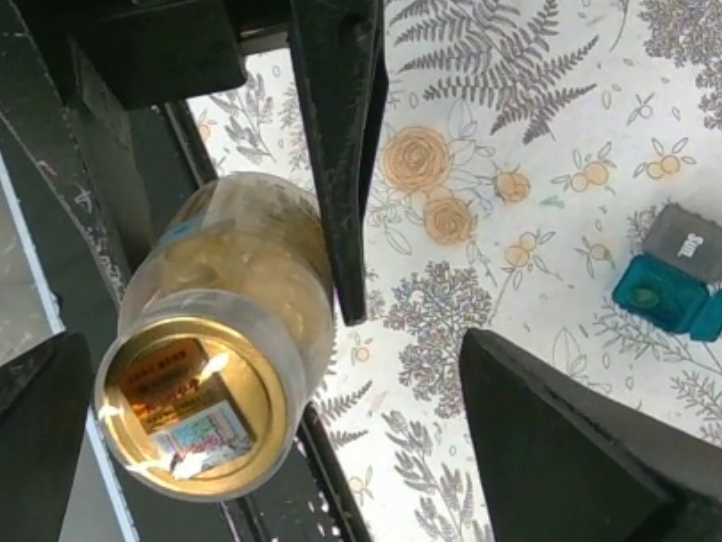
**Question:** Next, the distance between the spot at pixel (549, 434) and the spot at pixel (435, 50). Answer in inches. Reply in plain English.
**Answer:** Somewhere around 15.2 inches.

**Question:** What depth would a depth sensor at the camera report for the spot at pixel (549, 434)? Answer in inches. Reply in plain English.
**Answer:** About 4.1 inches from the camera.

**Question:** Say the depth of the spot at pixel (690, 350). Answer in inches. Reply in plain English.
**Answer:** The spot at pixel (690, 350) sits about 16.2 inches away.

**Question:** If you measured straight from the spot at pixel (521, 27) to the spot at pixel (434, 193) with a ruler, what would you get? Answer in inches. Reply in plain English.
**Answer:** It comes to 4.2 inches.

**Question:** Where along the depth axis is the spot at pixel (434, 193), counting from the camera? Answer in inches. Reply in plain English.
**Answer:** I'd say 17.7 inches.

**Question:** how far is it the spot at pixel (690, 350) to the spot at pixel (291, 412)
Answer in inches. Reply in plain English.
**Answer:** It's about 12.5 inches.

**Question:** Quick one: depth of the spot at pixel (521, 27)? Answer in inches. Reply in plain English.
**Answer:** Somewhere near 17.6 inches.

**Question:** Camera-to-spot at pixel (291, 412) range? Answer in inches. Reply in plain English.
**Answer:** Looks like 5.9 inches.

